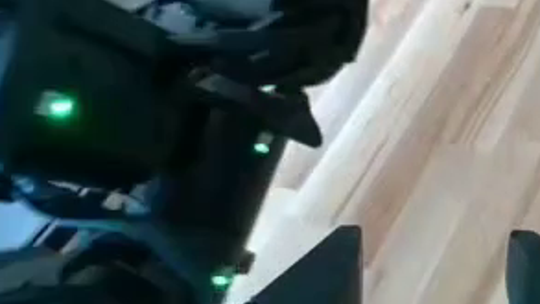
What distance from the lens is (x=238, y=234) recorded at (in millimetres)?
258

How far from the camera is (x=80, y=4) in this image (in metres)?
0.209

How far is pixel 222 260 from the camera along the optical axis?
0.253m

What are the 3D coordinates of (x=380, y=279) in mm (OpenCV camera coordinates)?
(74, 85, 393)

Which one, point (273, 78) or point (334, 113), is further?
point (334, 113)

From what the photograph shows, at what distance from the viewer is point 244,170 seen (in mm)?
252

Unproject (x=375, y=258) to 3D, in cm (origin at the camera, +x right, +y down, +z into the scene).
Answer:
(7.3, 7.4, 40.7)

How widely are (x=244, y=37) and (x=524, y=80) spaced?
1.035 ft

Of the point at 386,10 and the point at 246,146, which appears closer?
the point at 246,146

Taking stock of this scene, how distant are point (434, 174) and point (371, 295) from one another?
10.7cm

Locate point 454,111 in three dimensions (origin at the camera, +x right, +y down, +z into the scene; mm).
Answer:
(150, -33, 469)

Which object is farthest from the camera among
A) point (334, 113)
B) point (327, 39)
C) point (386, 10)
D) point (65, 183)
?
point (386, 10)

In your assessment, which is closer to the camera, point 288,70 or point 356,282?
point 356,282

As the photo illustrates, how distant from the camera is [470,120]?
454mm

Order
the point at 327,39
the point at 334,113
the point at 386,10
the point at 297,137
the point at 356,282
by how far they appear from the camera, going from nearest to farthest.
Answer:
the point at 356,282 < the point at 327,39 < the point at 297,137 < the point at 334,113 < the point at 386,10

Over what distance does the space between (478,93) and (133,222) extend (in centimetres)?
32.7

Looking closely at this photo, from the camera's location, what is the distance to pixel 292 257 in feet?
1.447

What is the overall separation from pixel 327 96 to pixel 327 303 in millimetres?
483

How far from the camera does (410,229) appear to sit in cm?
40.9

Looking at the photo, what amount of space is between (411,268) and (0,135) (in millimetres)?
271

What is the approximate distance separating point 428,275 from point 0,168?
10.48 inches

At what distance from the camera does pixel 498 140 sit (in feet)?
1.409

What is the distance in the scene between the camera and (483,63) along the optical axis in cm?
49.4
